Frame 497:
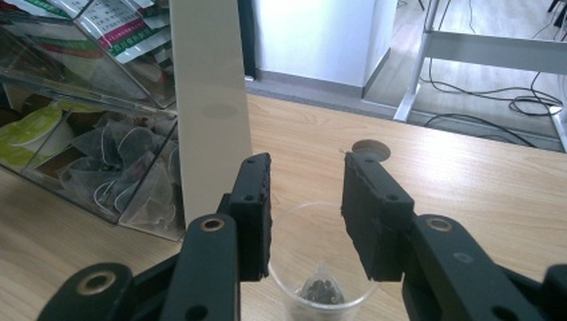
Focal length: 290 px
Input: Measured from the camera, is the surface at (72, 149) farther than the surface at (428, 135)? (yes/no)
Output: No
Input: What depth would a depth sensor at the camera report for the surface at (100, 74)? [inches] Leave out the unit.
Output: 8.0
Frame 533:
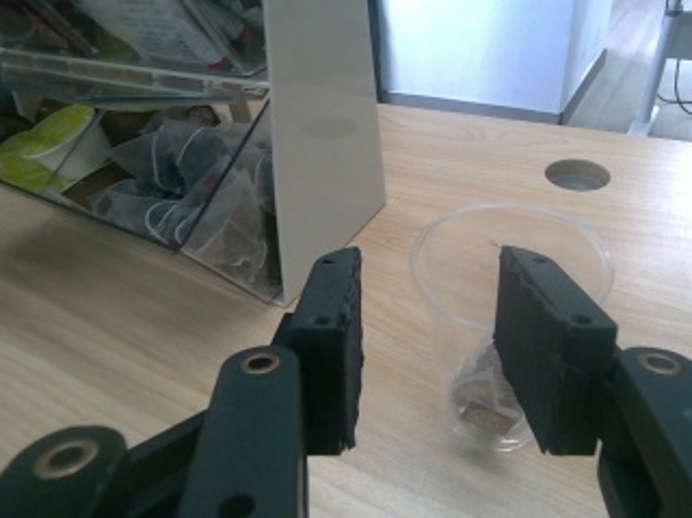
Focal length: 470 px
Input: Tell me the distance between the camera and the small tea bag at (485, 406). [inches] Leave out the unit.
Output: 7.3
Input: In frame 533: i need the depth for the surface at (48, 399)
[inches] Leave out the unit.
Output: 10.6
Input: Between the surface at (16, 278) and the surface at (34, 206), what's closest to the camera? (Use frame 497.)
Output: surface at (16, 278)
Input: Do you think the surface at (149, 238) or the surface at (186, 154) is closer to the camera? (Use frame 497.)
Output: surface at (186, 154)
